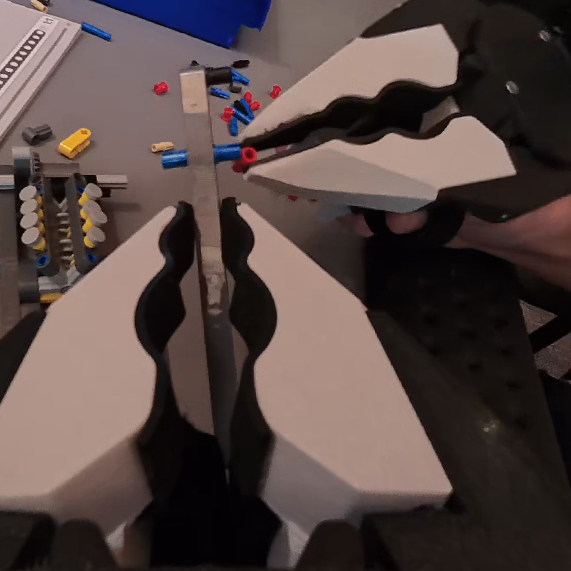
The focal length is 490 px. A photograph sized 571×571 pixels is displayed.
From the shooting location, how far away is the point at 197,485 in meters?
0.193

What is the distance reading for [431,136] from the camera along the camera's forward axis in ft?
0.578

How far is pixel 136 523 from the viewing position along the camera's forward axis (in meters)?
0.173

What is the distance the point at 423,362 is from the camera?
0.090 meters

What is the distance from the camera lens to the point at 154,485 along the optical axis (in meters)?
0.071

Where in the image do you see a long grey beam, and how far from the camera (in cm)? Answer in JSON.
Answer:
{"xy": [201, 151], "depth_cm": 14.3}

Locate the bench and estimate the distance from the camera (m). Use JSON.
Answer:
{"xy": [312, 36], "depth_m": 0.524}

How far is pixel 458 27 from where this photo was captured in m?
0.200

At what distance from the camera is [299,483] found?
7.0 cm

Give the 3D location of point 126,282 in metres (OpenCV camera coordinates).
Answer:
(-0.035, 0.000, 0.100)

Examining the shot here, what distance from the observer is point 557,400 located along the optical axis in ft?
1.349
